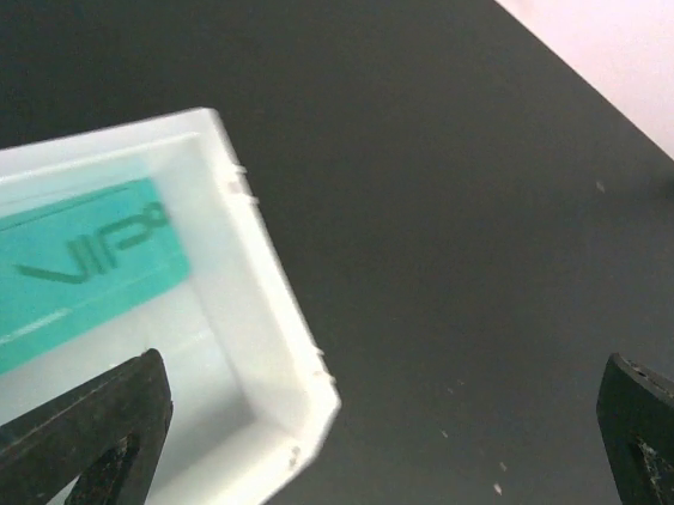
The teal credit card at (82,259) is positioned to the gripper's left.
The approach-axis offset between the TCP and the teal credit card at (82,259) is 10.9 cm.
